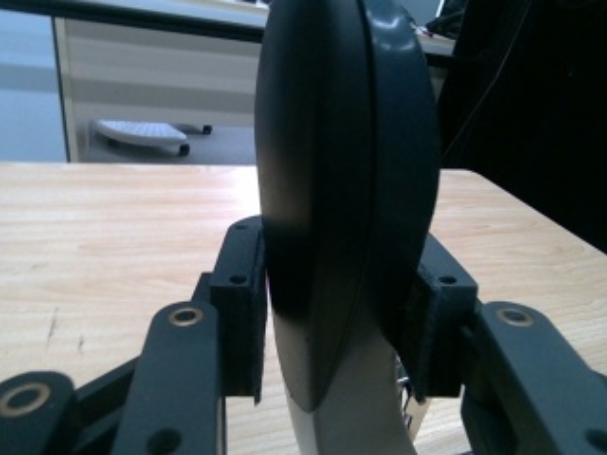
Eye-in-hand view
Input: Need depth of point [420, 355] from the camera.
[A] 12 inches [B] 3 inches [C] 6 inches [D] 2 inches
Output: B
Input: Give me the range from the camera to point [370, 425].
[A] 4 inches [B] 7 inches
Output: A
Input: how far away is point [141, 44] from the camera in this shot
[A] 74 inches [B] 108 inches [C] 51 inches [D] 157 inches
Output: C
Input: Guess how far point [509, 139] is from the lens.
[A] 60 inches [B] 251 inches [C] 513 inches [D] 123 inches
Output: A
